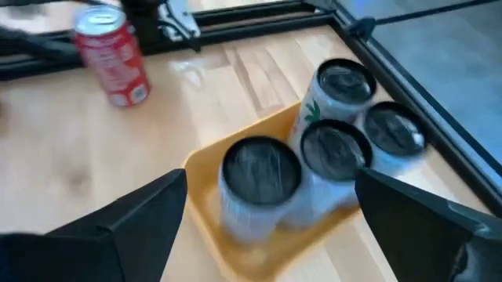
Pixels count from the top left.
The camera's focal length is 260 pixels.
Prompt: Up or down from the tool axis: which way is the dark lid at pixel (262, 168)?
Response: down

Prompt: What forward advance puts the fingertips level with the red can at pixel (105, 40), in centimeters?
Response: 20.8

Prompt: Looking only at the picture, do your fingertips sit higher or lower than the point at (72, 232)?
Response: higher

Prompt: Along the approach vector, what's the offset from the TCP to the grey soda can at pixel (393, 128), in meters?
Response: 0.102

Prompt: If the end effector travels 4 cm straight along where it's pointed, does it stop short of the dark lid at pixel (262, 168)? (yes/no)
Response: yes

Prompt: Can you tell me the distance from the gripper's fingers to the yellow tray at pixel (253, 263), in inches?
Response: 8.2

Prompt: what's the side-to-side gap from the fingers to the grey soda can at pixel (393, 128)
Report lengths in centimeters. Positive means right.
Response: 10.6

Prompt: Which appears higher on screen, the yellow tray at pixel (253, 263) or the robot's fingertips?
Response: the robot's fingertips

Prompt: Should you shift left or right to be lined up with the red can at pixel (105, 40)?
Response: left

